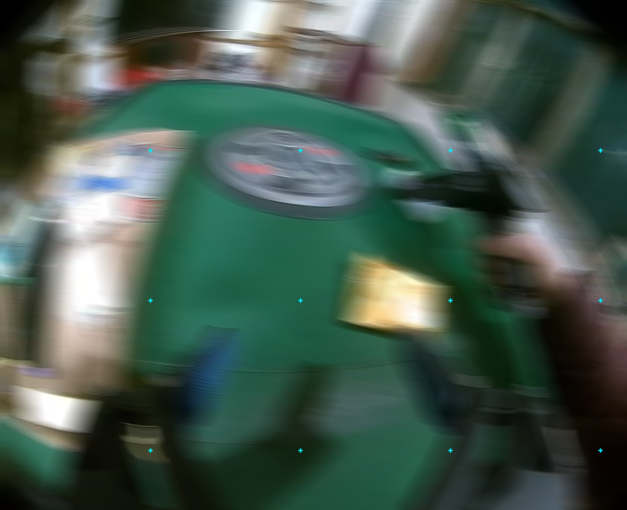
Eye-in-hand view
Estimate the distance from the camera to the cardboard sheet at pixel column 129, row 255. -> Maybe 15.5 centimetres.
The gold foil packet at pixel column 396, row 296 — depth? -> 18.8 centimetres or so.
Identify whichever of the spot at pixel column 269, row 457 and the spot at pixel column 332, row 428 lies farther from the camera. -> The spot at pixel column 332, row 428 is the more distant one.
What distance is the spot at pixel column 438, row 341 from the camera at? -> The spot at pixel column 438, row 341 sits about 20.1 centimetres away.
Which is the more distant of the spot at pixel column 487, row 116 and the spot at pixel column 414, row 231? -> Probably the spot at pixel column 487, row 116.
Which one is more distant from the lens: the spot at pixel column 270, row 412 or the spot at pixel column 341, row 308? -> The spot at pixel column 341, row 308 lies farther out.
